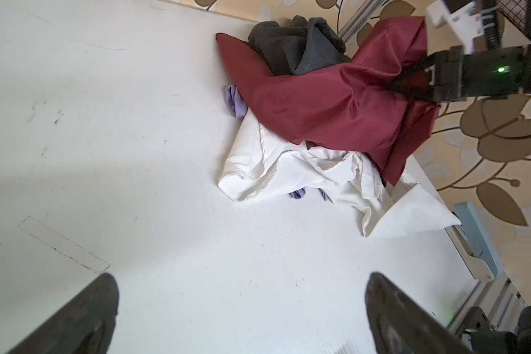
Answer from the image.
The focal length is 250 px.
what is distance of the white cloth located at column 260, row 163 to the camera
It's roughly 37.4 centimetres from the lens.

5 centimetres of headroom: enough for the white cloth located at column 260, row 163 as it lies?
No

